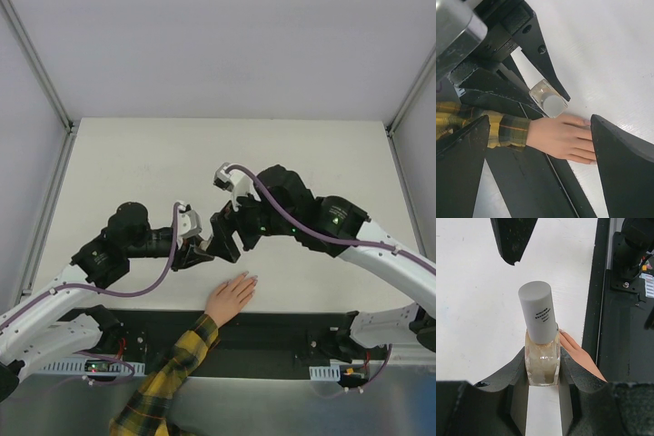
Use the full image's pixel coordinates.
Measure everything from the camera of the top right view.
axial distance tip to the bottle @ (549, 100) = 3 centimetres
